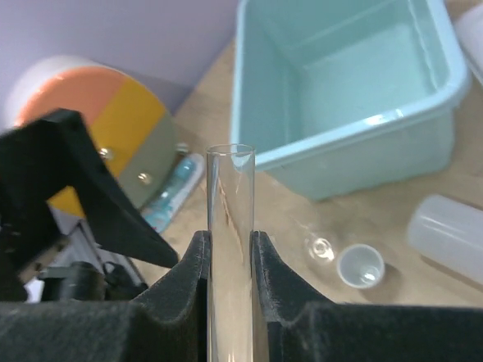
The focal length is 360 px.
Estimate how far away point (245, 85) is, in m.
0.410
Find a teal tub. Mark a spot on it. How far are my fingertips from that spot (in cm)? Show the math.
Where the fingertips would meet: at (233, 238), depth ≈ 15.0 cm
Teal tub: at (352, 75), depth ≈ 50.2 cm
Ahead = object depth − fingertip depth = 50.2 − 15.0 = 35.2 cm
Right of the fingertips ≈ 16.4 cm
Down from the fingertips ≈ -19.5 cm
Total distance = √(ahead² + right² + down²) = √(35.2² + 16.4² + (-19.5)²) = 43.5 cm
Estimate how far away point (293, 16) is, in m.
0.493
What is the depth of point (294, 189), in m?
0.411
